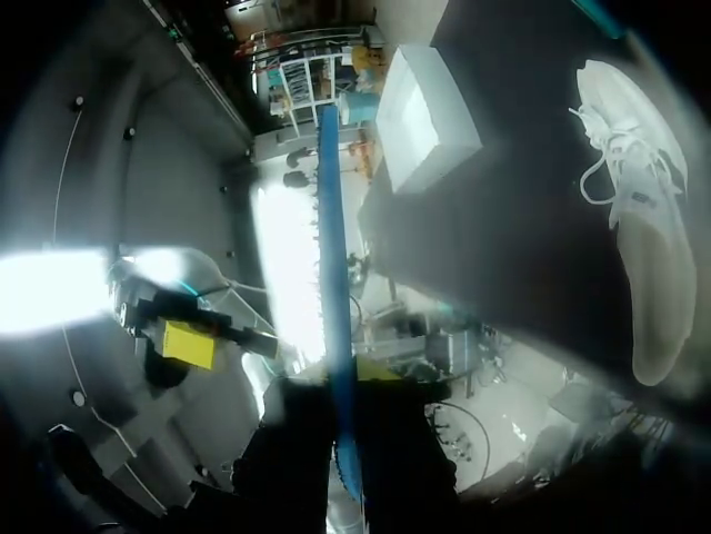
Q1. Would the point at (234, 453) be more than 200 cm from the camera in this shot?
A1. yes

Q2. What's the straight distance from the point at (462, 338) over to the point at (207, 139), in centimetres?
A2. 489 cm

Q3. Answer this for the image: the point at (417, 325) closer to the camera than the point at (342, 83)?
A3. yes

